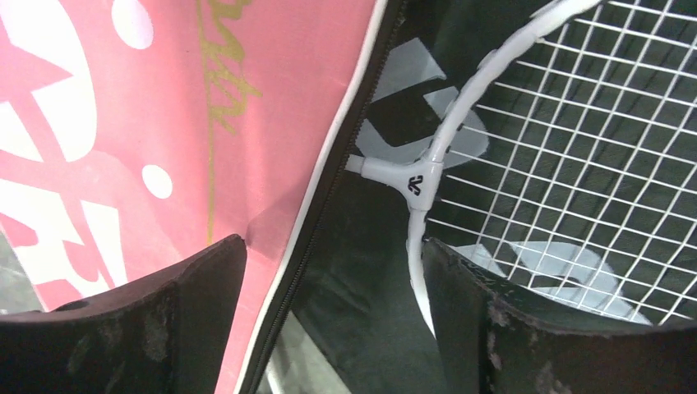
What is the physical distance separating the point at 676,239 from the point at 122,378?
18.4cm

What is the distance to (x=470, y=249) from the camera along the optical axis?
0.163 m

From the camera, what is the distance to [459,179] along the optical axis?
0.153 meters

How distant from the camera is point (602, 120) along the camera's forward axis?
0.419ft

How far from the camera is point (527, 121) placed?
0.446ft

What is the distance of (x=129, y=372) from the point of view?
0.069 m

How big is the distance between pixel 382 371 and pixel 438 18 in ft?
0.573

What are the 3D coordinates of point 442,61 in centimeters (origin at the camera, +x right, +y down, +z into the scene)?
(3.7, -5.3, 13.6)

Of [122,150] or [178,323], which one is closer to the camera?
[178,323]

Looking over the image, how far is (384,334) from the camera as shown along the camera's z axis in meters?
0.188

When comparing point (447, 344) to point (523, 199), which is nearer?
point (447, 344)

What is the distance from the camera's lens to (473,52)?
0.431 feet

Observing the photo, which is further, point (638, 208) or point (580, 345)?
point (638, 208)

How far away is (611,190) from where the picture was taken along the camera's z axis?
0.446 feet

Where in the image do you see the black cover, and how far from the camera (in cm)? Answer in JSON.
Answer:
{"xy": [362, 246], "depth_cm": 17.6}

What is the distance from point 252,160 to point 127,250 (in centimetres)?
10.2

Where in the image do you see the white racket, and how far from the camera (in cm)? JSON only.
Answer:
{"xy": [415, 185], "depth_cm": 14.5}

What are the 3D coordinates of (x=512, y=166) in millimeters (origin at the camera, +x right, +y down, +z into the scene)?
(67, -14, 144)

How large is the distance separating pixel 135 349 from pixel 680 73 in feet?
0.571
